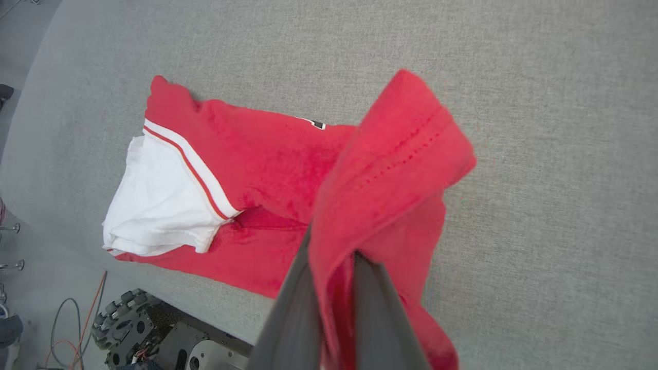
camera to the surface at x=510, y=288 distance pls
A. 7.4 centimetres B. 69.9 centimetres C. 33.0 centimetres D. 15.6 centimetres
D. 15.6 centimetres

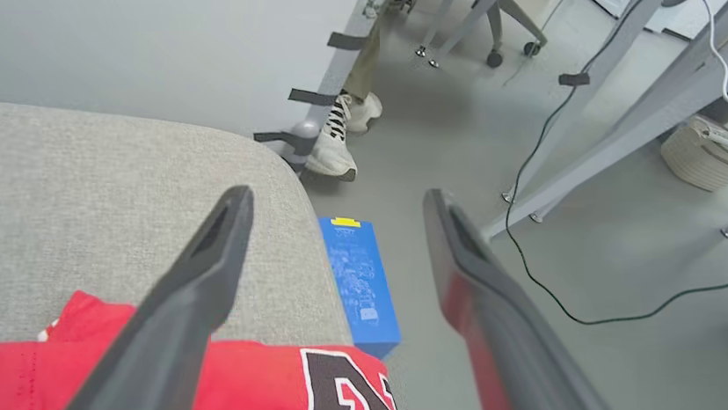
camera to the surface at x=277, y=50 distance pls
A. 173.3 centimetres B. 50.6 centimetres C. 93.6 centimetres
B. 50.6 centimetres

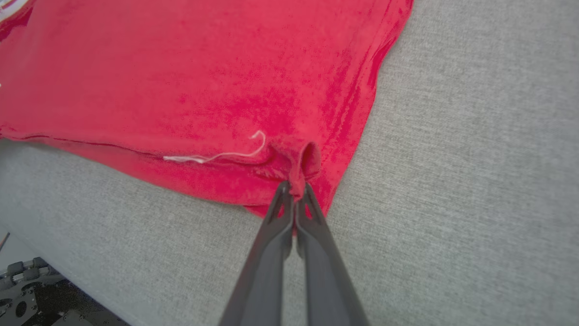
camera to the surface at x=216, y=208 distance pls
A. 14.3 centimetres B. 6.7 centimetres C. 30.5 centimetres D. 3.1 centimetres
A. 14.3 centimetres

